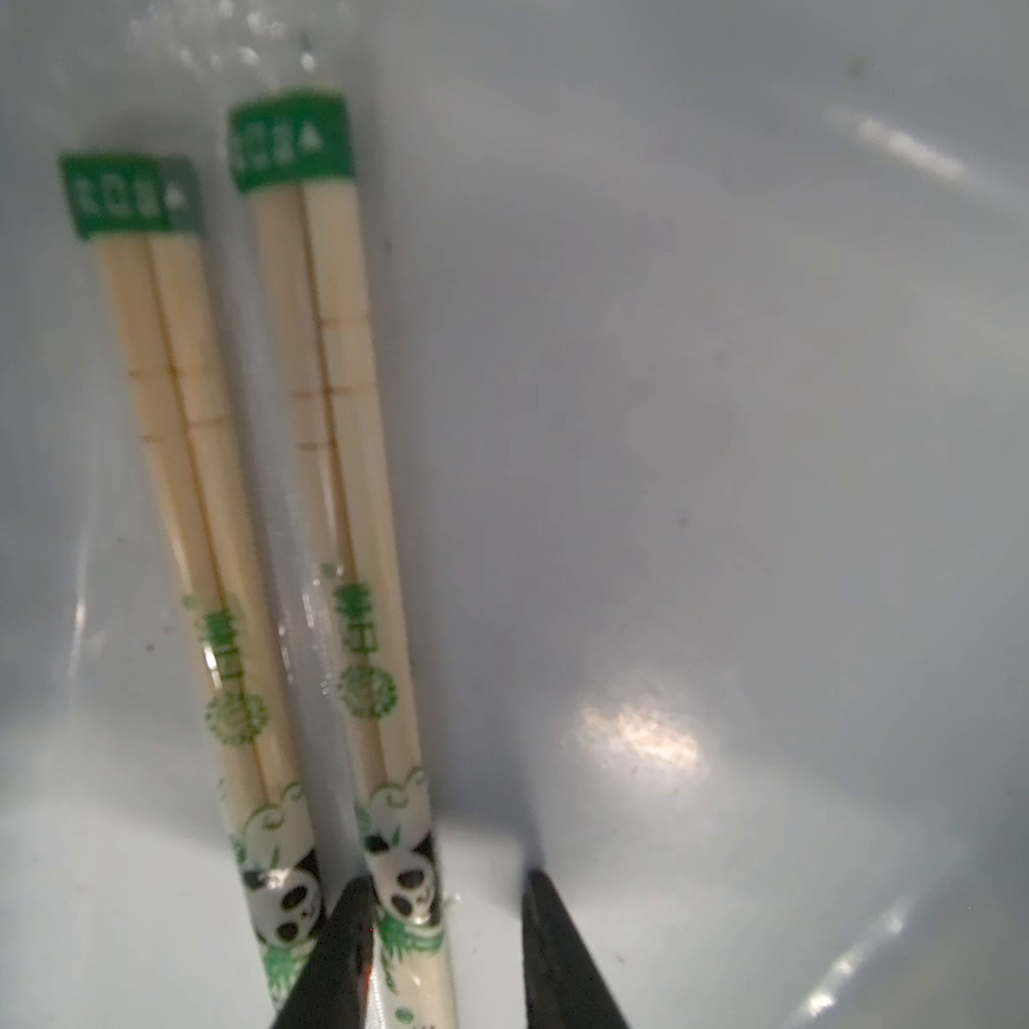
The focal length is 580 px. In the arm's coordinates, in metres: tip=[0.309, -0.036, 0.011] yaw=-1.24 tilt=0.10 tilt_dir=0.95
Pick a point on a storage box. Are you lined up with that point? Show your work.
Storage box: pixel (792, 534)
Spot straight below the gripper: (448, 866)
Error right in the picture ≈ 0.041 m
Error up in the picture ≈ 0.058 m
Picture right, in the arm's axes = (cos(yaw), sin(yaw)) = (cos(-1.24), sin(-1.24)) = (0.325, -0.946)
Picture up, in the arm's axes = (-sin(yaw), cos(yaw)) = (0.946, 0.325)
Move = error right * picture right + error up * picture up = 0.041 * (0.325, -0.946) + 0.058 * (0.946, 0.325) = (0.068, -0.020) m
Target = tip + move = (0.309, -0.036) + (0.068, -0.020) = (0.377, -0.056) m
Length of the move = sqrt(0.068^2 + (-0.020)^2) = 0.071 m
Lined up (within 0.02 m)? 0.071 >= 0.02, so no
